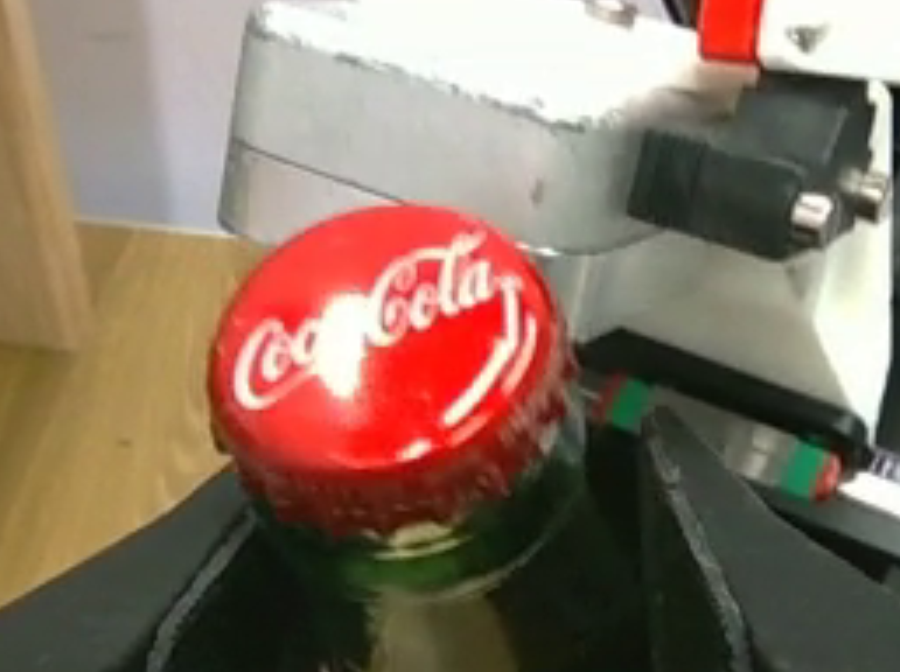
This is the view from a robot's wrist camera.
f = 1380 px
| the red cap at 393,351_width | 1.0 in |
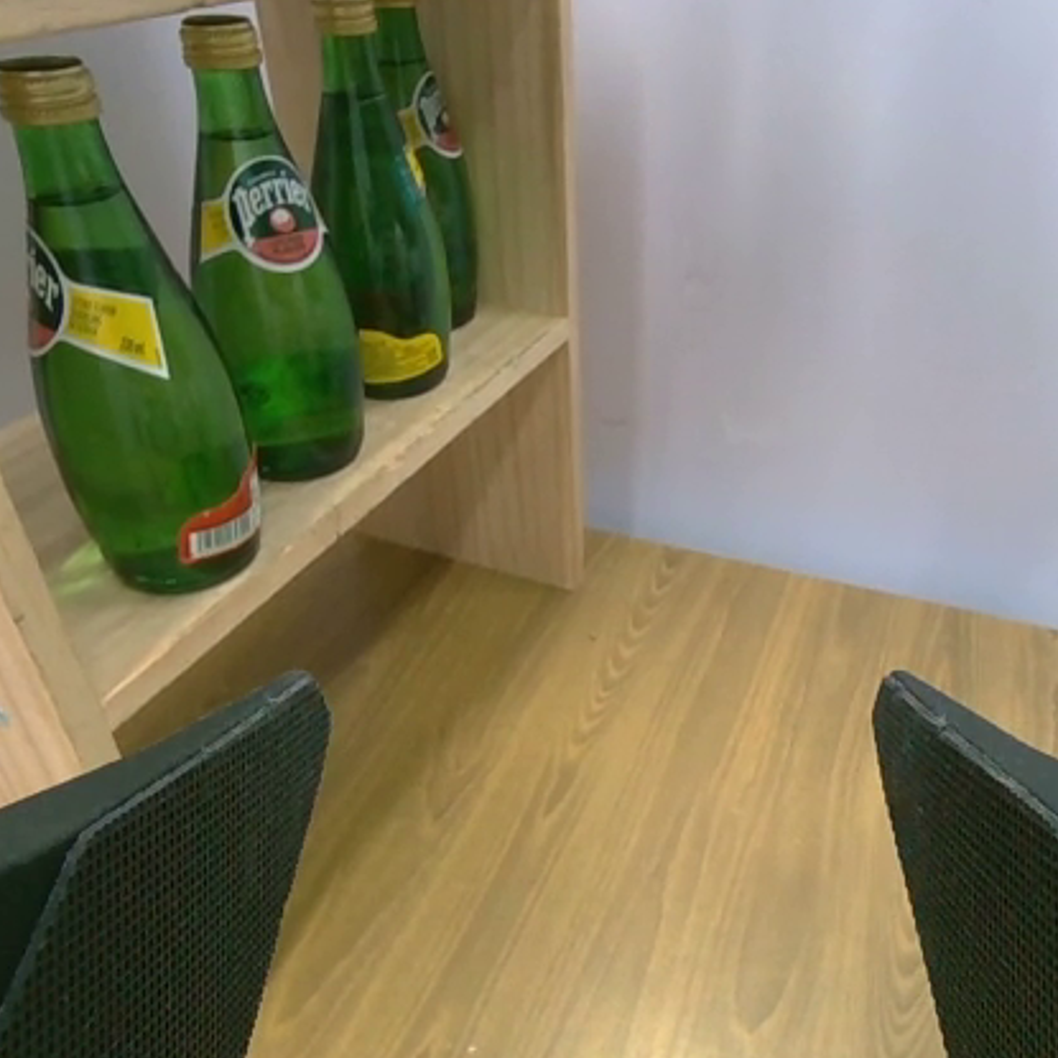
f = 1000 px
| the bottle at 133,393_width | 2.1 in |
